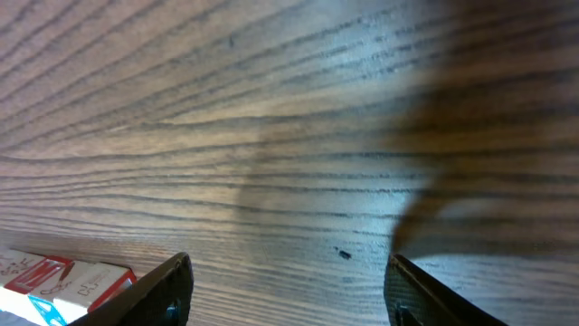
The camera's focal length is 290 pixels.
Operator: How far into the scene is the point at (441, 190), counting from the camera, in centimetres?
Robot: 8.5 cm
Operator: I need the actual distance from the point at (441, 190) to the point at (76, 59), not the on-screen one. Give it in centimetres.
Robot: 14.2 cm
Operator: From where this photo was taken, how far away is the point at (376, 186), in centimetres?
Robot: 9.2 cm
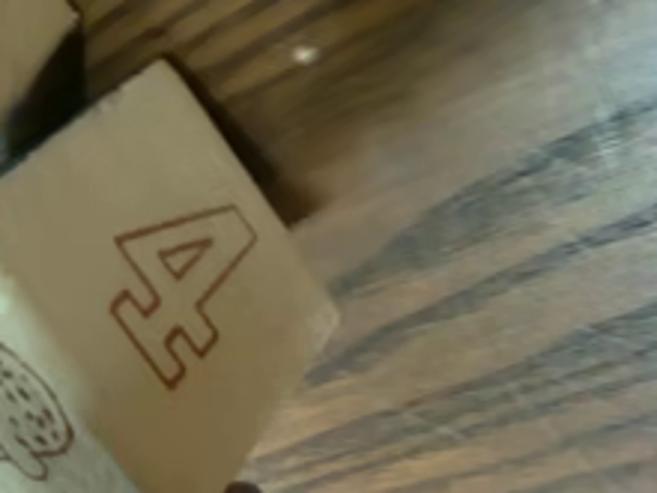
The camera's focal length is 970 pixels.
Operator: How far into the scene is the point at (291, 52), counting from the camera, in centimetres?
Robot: 8.7 cm
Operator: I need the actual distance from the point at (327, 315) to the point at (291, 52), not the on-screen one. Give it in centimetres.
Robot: 2.7 cm
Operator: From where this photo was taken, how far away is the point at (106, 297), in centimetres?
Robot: 8.1 cm
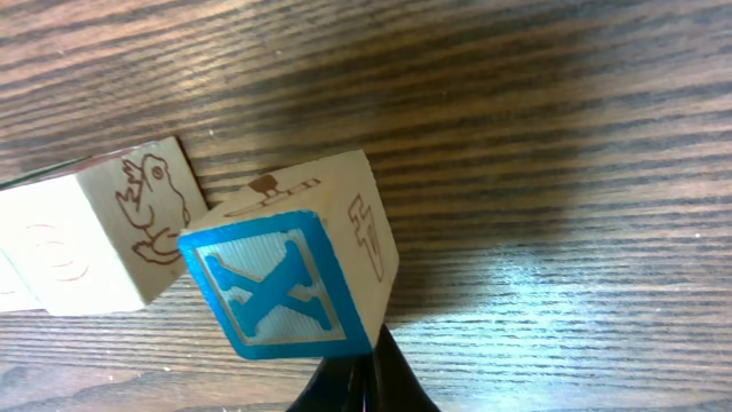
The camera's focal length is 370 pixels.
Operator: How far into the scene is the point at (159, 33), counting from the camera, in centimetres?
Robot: 8.2 cm
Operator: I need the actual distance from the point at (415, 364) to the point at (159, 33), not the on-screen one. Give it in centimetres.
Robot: 10.6 cm
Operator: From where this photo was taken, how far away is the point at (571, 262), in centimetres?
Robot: 8.2 cm
